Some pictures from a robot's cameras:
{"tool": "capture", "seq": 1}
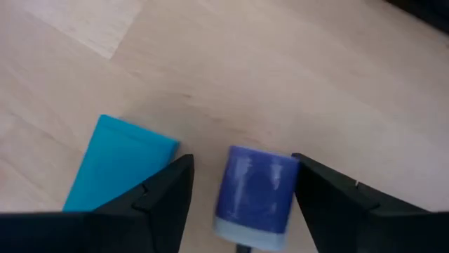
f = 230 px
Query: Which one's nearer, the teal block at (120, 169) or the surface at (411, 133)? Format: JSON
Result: {"value": "teal block at (120, 169)"}
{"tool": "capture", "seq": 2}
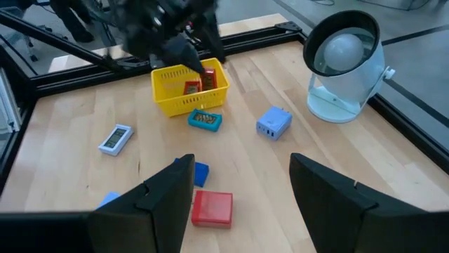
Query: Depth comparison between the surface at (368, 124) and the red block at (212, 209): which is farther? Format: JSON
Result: {"value": "surface at (368, 124)"}
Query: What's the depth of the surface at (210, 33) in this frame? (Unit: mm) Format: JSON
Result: {"value_mm": 324}
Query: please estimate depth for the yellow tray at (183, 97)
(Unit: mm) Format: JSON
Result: {"value_mm": 444}
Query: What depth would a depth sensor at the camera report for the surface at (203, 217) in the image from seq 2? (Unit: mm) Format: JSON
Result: {"value_mm": 314}
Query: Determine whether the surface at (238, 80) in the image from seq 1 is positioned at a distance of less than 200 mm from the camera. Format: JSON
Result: {"value": true}
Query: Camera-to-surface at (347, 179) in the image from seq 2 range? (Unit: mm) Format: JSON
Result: {"value_mm": 76}
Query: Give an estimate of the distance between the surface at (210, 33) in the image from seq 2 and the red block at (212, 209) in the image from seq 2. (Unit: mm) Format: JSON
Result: {"value_mm": 250}
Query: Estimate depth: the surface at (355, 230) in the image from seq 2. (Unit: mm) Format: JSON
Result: {"value_mm": 61}
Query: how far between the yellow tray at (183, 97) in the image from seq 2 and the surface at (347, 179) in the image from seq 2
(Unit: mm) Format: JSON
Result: {"value_mm": 394}
